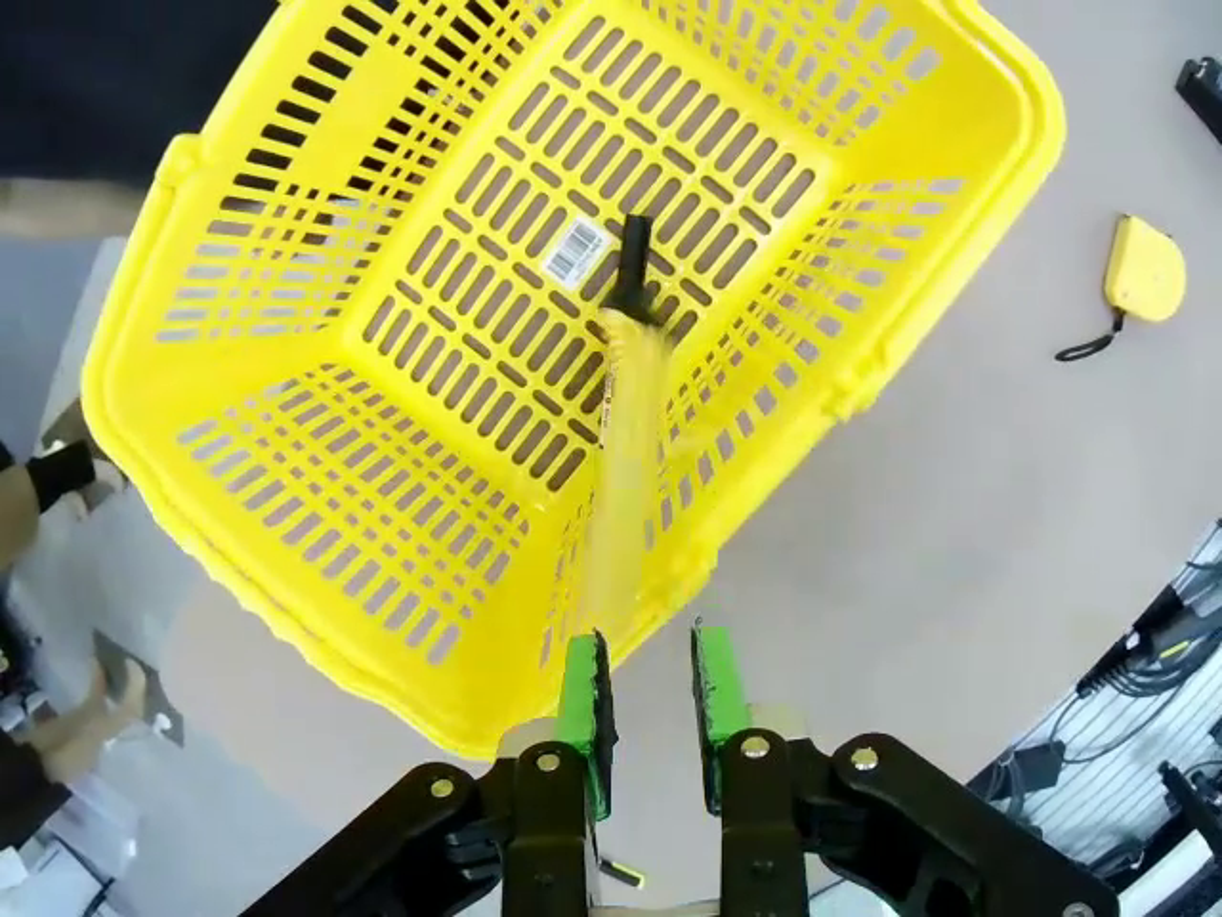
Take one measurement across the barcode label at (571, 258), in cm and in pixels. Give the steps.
Physical span ≈ 4.0 cm
Edges: (555, 280), (597, 226)
Apparent span = √((597 - 555)² + (280 - 226)²) = 68 px
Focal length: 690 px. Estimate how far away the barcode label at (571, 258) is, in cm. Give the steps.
Distance from the camera = focal length · physical span / apparent span = 690 · 4.0 / 68 = 40.6 cm
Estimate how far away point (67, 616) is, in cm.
174.8
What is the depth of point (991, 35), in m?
0.167
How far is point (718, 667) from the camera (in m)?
0.130
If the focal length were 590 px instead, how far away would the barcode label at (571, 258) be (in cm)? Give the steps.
Distance from the camera = focal length · physical span / apparent span = 590 · 4.0 / 68 = 34.7 cm
